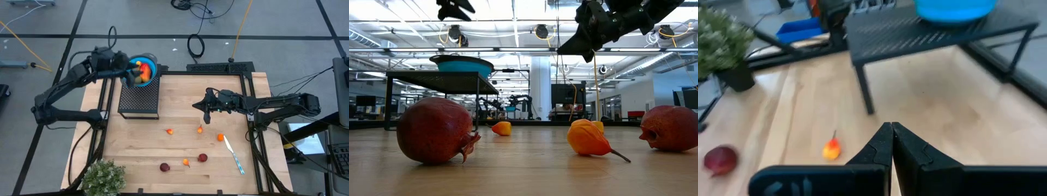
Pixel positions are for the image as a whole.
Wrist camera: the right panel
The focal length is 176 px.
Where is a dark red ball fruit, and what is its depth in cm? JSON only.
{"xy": [720, 159], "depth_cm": 29.8}
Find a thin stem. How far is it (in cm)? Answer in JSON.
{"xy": [834, 134], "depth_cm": 34.8}
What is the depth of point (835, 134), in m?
0.35
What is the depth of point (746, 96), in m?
0.48
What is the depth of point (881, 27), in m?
0.36
